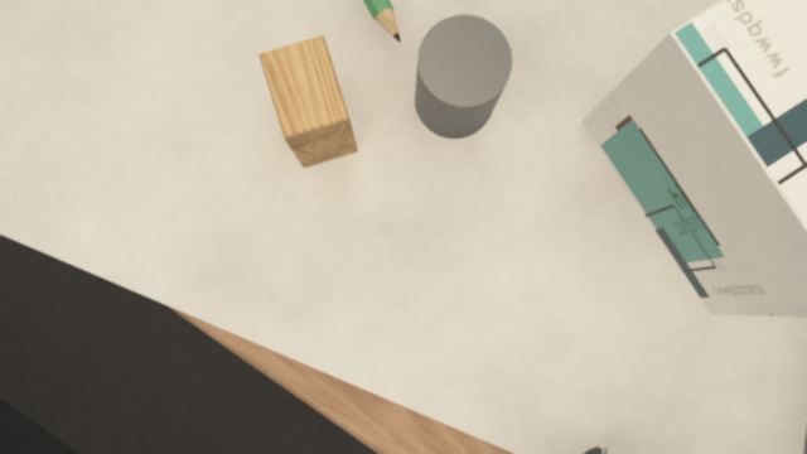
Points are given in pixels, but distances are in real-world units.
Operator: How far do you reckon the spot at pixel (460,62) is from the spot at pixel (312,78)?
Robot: About 56 millimetres
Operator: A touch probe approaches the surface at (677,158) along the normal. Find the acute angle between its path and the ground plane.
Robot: About 0 deg
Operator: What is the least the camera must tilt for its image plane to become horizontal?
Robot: About 6 deg
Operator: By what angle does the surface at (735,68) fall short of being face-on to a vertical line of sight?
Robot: About 0 deg
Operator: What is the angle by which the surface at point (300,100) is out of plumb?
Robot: About 90 deg
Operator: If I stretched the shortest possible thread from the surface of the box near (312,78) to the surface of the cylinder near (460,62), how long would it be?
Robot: About 30 millimetres
